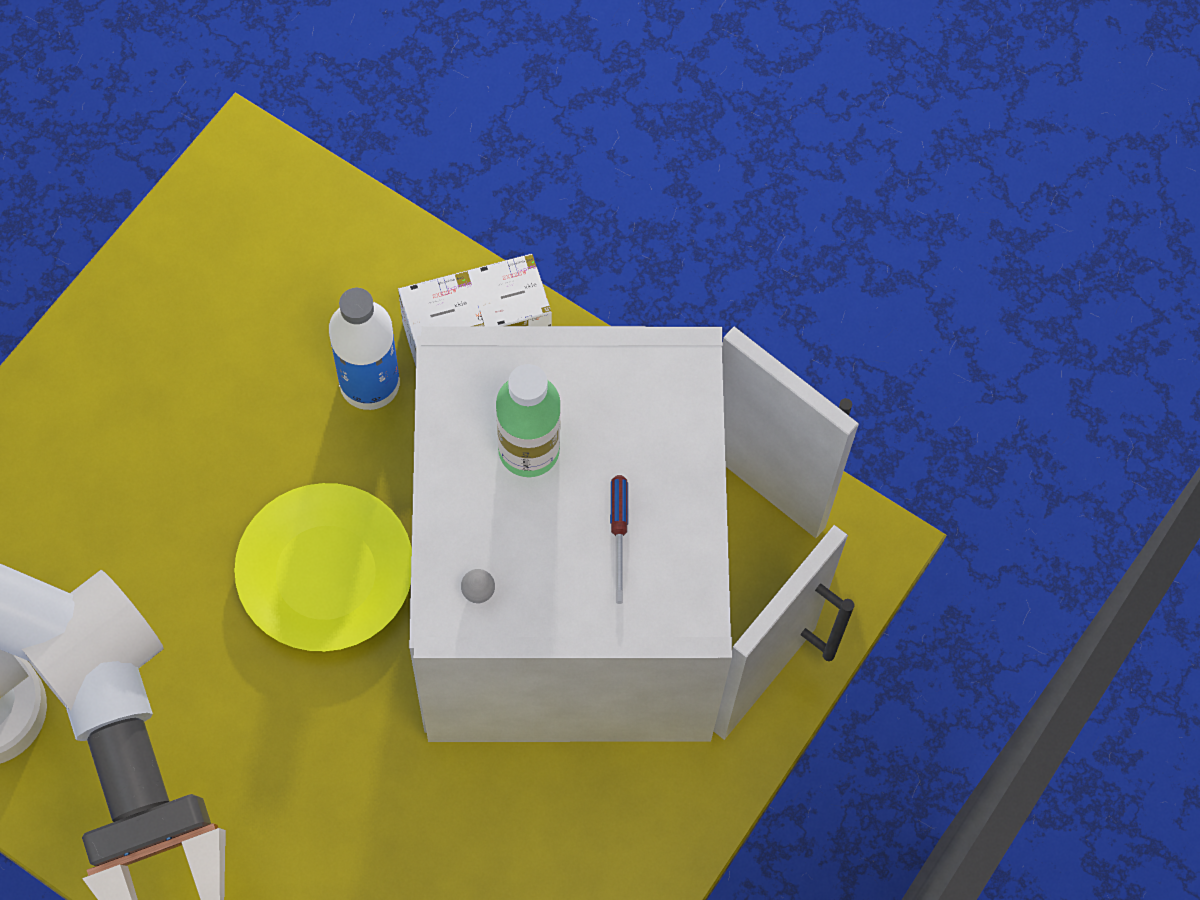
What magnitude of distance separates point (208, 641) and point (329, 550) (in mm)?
137

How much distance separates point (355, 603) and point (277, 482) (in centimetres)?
14.3

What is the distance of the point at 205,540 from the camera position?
2.153 metres

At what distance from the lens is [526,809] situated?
2.064 meters

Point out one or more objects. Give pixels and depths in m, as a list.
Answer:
- ball (477, 586): 1.847 m

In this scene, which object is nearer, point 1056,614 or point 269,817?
point 269,817

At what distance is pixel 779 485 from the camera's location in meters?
2.129

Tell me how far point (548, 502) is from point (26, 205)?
1637 mm

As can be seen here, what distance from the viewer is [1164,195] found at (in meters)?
3.343

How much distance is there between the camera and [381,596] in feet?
6.973

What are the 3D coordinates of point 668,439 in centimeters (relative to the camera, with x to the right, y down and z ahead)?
(5.7, -0.9, 192.8)

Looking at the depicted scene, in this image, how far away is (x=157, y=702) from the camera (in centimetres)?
209.3

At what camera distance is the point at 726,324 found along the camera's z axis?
127.93 inches

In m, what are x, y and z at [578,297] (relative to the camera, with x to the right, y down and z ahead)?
(-0.030, -0.213, 3.260)

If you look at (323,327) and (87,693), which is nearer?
(87,693)

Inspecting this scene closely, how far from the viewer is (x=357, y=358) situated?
6.885ft

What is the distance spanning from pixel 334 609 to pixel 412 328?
0.269 metres

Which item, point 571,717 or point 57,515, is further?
point 57,515
